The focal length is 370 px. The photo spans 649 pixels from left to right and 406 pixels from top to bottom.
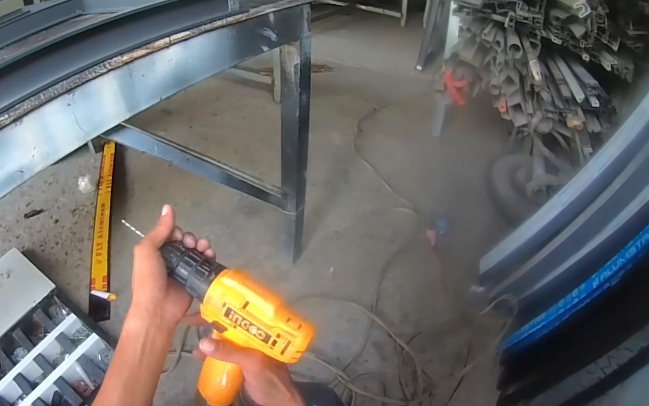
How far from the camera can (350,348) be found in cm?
94.0

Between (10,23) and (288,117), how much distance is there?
861 mm

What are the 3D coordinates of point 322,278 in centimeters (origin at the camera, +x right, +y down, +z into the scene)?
(-0.3, 23.0, 112.1)

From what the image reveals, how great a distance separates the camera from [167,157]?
21.41 inches

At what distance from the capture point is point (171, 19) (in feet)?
1.396

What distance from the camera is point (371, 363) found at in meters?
0.903

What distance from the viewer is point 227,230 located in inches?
50.17

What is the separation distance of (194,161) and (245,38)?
0.233 m

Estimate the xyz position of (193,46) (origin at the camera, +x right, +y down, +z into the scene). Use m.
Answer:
(-0.177, -0.230, 0.478)

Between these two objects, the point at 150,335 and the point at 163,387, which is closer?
the point at 150,335

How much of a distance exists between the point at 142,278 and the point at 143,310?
3.3cm

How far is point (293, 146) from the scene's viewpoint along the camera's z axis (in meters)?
0.885

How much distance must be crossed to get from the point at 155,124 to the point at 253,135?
553 mm

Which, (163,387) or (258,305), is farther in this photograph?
(163,387)

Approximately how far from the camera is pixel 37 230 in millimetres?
1140

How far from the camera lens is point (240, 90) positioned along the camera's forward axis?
85.77 inches

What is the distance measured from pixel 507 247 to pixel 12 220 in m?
1.934

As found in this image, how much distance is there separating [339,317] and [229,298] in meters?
0.726

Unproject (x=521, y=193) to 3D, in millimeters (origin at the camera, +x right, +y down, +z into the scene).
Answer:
(762, -46, 1269)

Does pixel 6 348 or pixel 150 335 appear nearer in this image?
pixel 150 335

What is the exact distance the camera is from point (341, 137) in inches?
70.18
